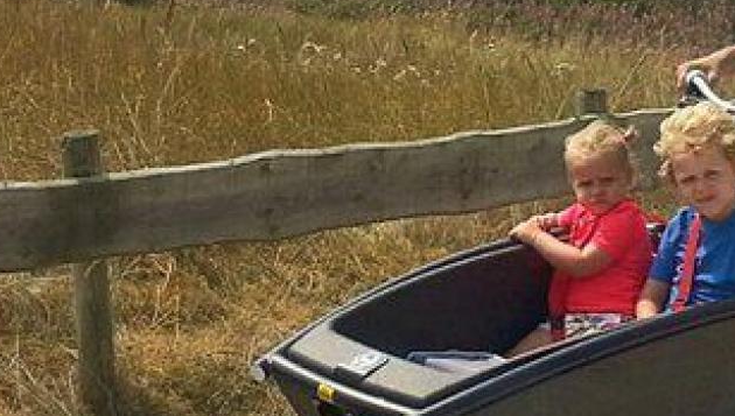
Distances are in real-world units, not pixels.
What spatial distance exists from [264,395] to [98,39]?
3517 millimetres

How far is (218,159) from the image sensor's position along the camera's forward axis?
7417 millimetres

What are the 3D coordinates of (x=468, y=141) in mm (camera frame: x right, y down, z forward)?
(425, -279, 6403)

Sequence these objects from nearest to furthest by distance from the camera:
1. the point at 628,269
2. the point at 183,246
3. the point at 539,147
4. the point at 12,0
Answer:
the point at 628,269
the point at 183,246
the point at 539,147
the point at 12,0

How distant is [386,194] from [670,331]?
258cm

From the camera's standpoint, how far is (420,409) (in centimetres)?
330

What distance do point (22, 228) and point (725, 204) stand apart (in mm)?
2260

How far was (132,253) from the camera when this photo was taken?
17.2 ft

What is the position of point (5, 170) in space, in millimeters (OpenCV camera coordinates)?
(-1578, -163, 6735)

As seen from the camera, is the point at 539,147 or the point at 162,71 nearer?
the point at 539,147

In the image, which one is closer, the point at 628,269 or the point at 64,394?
the point at 628,269

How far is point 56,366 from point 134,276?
0.85m

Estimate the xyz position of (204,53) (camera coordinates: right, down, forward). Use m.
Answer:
(-0.94, -0.89, 8.85)

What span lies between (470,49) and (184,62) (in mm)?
2997

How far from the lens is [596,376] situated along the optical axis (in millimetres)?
3493

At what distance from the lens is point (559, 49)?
11.2 metres

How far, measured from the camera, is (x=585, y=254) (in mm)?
4111

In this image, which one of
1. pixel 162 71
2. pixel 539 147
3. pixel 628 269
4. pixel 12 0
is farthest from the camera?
pixel 12 0

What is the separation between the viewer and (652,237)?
429 centimetres

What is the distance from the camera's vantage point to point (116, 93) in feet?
25.2

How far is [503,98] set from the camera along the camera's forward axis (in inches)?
356

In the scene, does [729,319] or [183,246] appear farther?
[183,246]

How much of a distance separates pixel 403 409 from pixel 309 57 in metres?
6.41
